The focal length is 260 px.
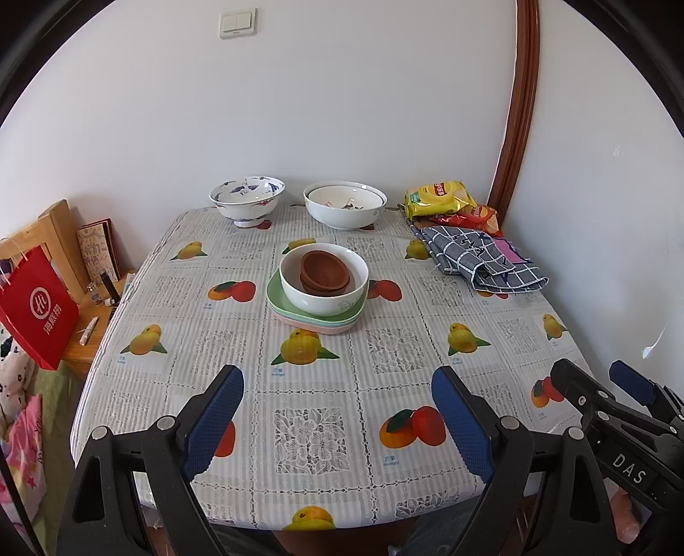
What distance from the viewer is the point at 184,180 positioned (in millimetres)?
595

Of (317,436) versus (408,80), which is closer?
(317,436)

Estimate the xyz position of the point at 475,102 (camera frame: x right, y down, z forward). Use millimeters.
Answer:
(399, -566, 528)

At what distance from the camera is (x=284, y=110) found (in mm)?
529

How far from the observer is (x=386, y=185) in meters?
0.698

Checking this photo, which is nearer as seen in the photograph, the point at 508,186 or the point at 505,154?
the point at 505,154

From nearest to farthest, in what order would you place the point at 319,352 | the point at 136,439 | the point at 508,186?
the point at 136,439 → the point at 319,352 → the point at 508,186

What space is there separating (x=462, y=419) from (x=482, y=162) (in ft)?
2.804

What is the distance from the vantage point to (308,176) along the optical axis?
25.82 inches

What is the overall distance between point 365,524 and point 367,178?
0.746 m

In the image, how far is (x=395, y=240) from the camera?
1.836 feet

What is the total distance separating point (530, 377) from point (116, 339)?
0.670 metres

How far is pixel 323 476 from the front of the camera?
22.7 cm

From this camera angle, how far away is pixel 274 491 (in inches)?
8.24

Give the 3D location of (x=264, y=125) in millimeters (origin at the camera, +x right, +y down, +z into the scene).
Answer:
(-185, -436, 546)

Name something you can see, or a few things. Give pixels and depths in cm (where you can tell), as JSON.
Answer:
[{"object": "blue-patterned bowl", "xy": [247, 199]}, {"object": "large white bowl", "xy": [344, 205]}, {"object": "red paper bag", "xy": [41, 308]}, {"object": "fruit-print tablecloth", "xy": [385, 355], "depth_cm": 34.8}, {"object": "folded checked cloth", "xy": [479, 257]}, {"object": "wooden stand", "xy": [56, 227]}]

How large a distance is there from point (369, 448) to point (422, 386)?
0.356ft

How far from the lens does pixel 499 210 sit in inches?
28.79
